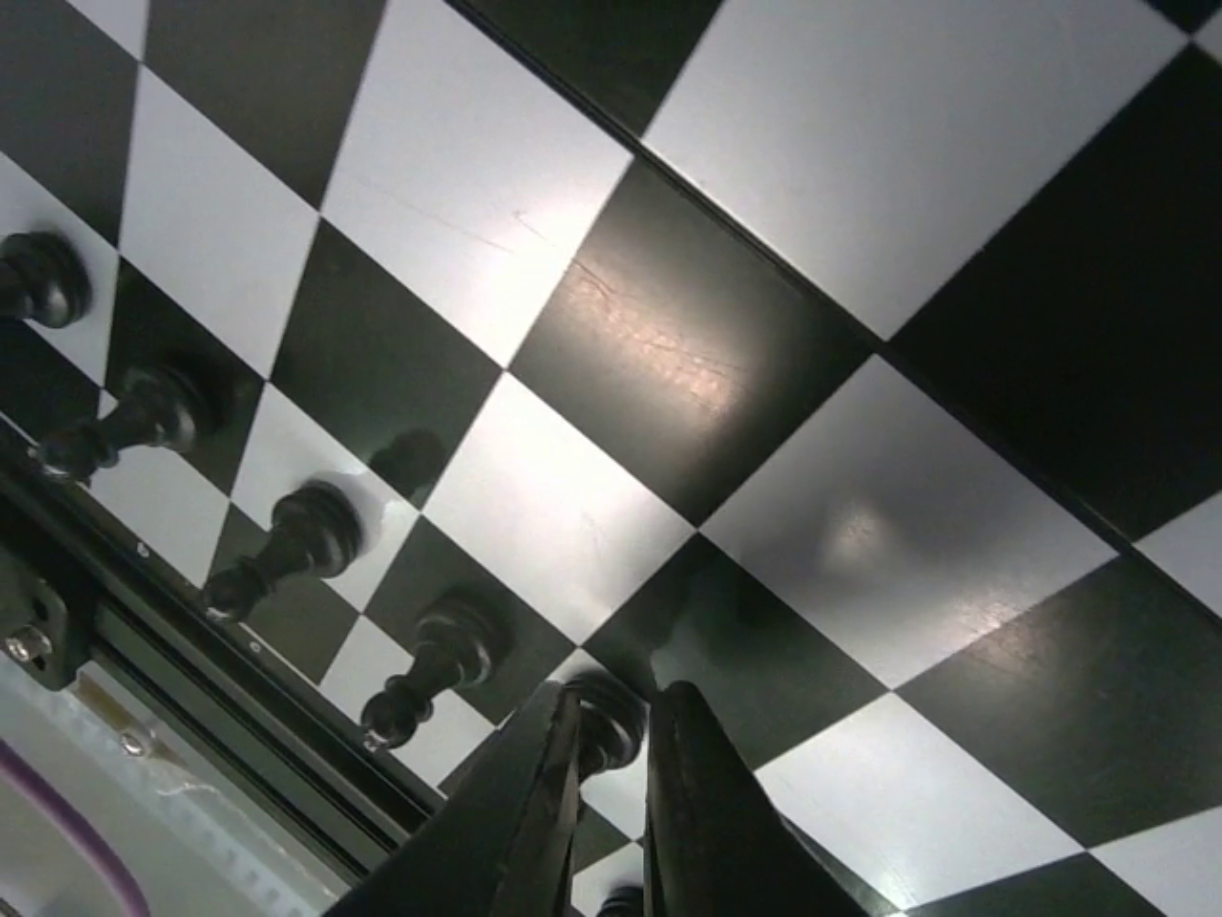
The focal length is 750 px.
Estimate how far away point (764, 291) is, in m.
0.076
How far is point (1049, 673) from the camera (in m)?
0.083
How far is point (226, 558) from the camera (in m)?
0.144
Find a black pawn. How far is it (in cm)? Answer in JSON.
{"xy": [316, 524], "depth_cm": 11.8}
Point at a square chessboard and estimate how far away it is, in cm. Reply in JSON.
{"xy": [766, 342], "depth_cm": 7.9}
